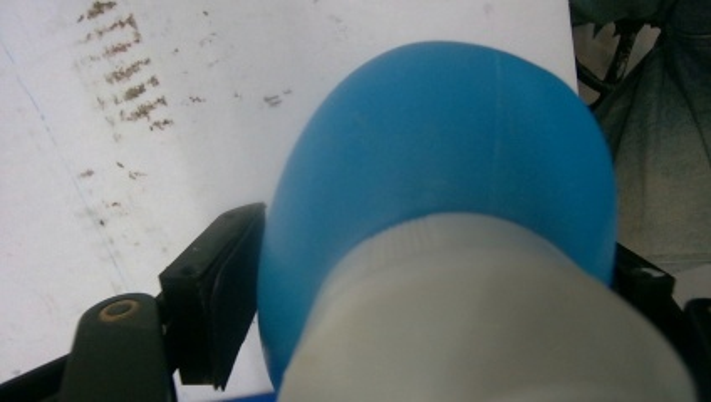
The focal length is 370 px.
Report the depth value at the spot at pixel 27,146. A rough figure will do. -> 0.22 metres.
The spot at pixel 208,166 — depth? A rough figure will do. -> 0.22 metres.
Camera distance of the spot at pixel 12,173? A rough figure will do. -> 0.22 metres.
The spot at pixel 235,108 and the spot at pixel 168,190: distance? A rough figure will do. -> 0.07 metres.
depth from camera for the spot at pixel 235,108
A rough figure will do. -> 0.21 metres.
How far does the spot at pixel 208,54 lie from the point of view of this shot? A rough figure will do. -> 0.20 metres.
